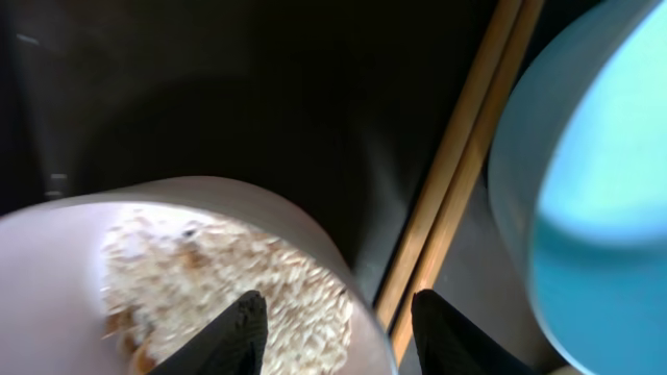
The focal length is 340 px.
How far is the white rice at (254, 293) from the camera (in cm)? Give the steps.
Real size ≈ 9.0 cm
Edge pixels: (105, 278), (351, 304)
Apparent size = √((351 - 105)² + (304 - 278)²) = 247 px
Distance = focal length × real size / apparent size = 340 × 9.0 / 247 = 12.4 cm
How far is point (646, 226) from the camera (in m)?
0.12
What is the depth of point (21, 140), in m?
0.11
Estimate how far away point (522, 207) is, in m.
0.08
